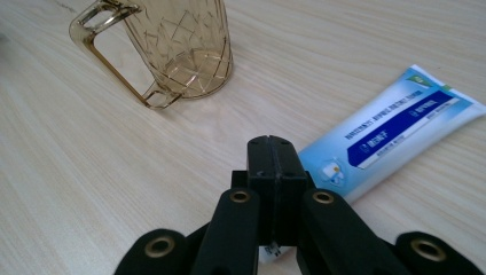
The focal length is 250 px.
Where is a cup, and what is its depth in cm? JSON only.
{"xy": [175, 29], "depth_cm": 16.1}
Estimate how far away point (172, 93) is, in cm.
20.8
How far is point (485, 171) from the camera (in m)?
0.155
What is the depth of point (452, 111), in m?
0.161
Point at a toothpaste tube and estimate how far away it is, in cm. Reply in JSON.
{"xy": [418, 110], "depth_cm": 15.9}
